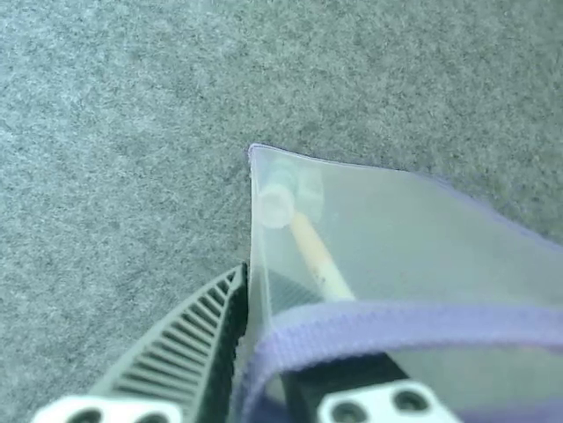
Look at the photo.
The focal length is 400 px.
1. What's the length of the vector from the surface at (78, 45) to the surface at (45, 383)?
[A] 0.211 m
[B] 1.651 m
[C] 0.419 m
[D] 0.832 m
[A] 0.211 m
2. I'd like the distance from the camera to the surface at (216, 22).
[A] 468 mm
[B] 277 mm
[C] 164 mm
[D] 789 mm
[B] 277 mm
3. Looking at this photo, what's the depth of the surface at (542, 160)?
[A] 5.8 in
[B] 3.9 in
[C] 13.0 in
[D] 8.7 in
[C] 13.0 in
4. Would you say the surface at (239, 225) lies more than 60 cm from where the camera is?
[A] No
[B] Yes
[A] No
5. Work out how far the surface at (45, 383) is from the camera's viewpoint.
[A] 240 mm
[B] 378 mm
[A] 240 mm
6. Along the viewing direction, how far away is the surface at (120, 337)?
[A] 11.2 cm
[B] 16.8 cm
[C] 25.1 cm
[C] 25.1 cm
